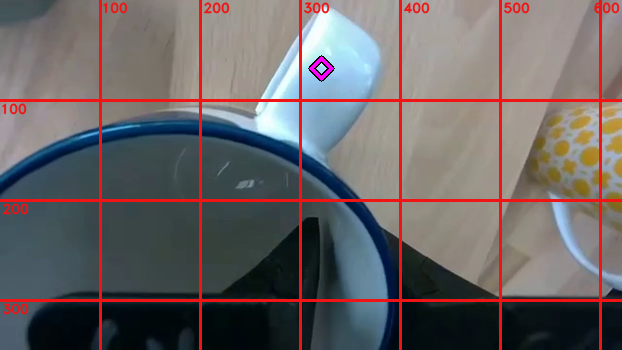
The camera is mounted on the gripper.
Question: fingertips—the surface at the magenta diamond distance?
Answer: 5.5 centimeters

